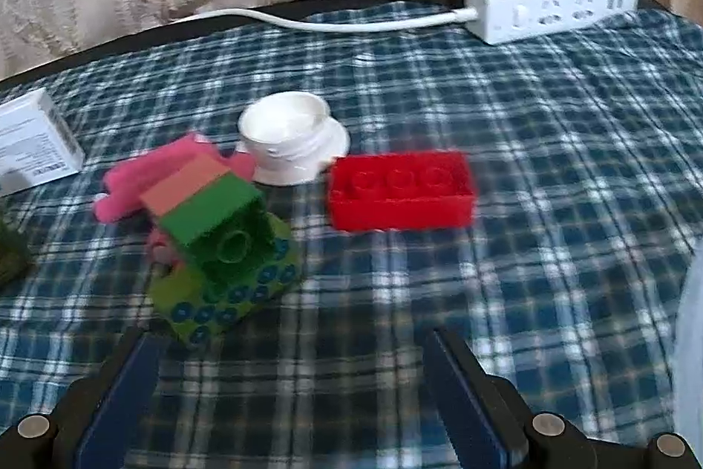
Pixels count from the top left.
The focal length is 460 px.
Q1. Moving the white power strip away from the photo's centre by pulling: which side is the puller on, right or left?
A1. right

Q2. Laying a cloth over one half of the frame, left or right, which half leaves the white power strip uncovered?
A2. left

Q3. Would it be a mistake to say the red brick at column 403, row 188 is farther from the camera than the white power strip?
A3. yes

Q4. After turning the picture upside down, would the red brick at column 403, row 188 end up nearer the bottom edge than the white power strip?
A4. no

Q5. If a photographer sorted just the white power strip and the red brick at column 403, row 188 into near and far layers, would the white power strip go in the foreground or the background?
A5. the background

